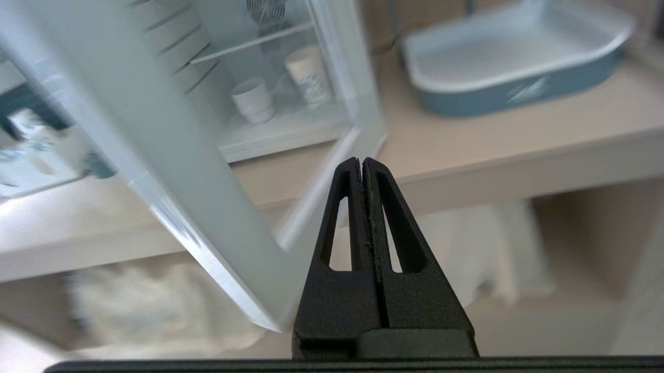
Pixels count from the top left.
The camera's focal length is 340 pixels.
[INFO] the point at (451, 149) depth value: 544 millimeters
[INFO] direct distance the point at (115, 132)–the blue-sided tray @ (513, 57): 757 millimeters
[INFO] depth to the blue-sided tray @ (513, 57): 705 millimeters
